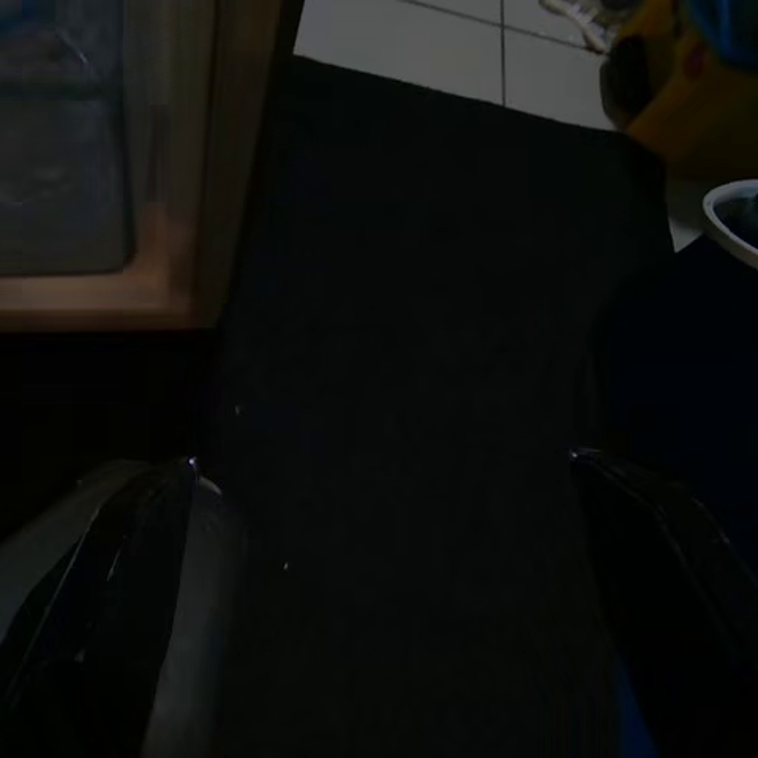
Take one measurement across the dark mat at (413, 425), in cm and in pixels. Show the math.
True size ~ 24.9 cm
Opposite edges: (209, 401), (575, 444)
Apparent size = sqrt((575 - 209)**2 + (444 - 401)**2) = 369 px
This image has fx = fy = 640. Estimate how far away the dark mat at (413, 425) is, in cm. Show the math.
Depth = focal length * true size / apparent size = 640 * 24.9 / 369 = 43.2 cm
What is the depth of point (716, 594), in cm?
7.0
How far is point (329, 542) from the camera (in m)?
0.372
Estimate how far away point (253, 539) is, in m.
0.361
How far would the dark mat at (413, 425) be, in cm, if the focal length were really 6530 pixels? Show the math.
Depth = focal length * true size / apparent size = 6530 * 24.9 / 369 = 440.6 cm
